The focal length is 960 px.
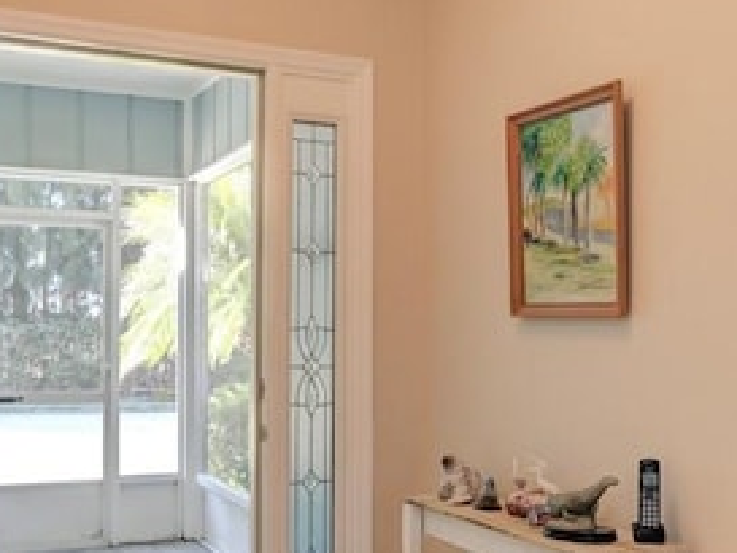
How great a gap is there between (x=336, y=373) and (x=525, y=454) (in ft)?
2.60

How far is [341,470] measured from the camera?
3399mm

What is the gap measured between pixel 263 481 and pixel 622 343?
4.50 feet

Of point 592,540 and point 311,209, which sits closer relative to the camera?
point 592,540

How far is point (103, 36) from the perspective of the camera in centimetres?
310

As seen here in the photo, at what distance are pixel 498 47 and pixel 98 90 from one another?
11.1 feet

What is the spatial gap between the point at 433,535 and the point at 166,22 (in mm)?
1863

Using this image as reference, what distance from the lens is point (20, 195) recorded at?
574cm

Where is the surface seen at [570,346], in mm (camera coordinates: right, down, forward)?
(583, 205, 2762)

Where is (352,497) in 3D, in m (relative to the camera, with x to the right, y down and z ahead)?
(-0.06, 0.80, 3.39)

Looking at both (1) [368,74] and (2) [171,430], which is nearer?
(1) [368,74]

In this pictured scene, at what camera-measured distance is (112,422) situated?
5797 millimetres

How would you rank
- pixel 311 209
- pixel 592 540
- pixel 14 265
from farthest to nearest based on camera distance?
pixel 14 265 > pixel 311 209 > pixel 592 540

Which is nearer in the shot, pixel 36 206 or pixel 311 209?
pixel 311 209

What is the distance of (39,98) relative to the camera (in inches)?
226

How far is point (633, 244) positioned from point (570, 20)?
72 centimetres

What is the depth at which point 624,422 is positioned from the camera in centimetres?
254

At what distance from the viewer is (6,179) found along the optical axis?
224 inches

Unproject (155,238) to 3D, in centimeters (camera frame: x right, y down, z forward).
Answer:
(-134, -23, 604)

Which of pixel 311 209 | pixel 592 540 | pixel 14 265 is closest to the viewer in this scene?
pixel 592 540

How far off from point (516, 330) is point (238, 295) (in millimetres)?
2735

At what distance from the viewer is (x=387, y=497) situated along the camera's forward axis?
11.3 ft

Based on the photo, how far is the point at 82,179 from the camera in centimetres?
582
